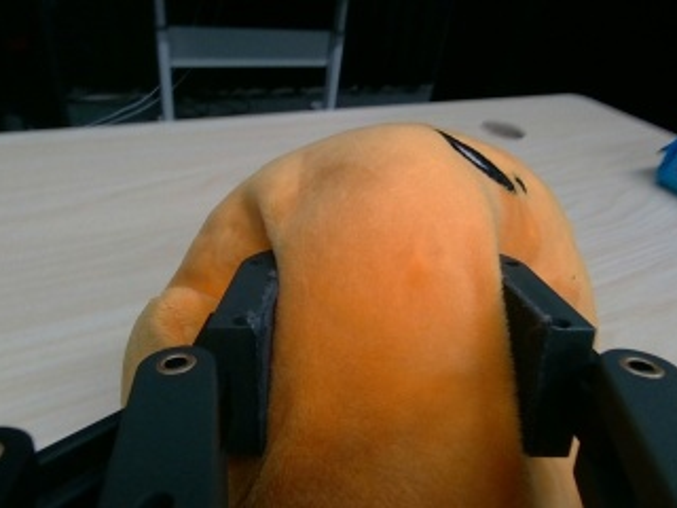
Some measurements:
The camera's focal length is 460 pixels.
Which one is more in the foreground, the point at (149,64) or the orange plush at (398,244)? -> It looks like the orange plush at (398,244) is nearer.
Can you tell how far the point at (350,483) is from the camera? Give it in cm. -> About 7 centimeters.
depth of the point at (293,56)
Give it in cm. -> Close to 201 centimeters.
